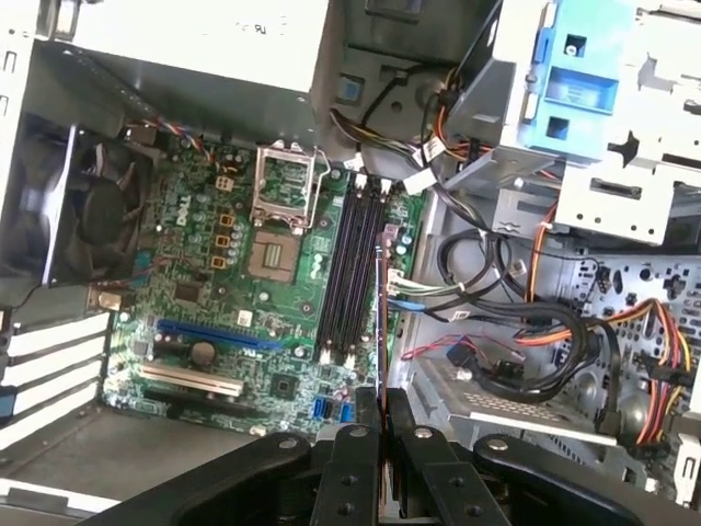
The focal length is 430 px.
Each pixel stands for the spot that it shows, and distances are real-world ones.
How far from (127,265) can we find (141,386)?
12.2cm

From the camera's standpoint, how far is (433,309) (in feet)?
1.129

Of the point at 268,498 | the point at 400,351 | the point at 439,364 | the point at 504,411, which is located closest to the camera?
the point at 268,498

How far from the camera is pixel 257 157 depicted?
35.0 centimetres

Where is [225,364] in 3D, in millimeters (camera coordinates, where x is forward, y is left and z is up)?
(377, 110, -84)

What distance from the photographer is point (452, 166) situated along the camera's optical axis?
14.85 inches

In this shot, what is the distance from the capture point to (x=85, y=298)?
1.087ft

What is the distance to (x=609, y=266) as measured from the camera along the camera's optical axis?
344 millimetres

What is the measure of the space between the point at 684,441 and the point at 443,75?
1.036 ft

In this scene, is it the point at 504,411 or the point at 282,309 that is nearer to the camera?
the point at 504,411

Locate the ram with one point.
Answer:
[380, 317]

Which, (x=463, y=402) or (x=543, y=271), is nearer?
(x=463, y=402)

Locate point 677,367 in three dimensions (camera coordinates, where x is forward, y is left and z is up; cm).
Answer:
(23.6, -18.0, -5.5)

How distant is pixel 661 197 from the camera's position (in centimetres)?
23.1

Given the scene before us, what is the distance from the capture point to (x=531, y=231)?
333 mm

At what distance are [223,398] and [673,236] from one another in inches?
13.83

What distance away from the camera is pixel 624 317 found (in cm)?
30.6

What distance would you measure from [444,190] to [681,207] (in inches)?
6.10
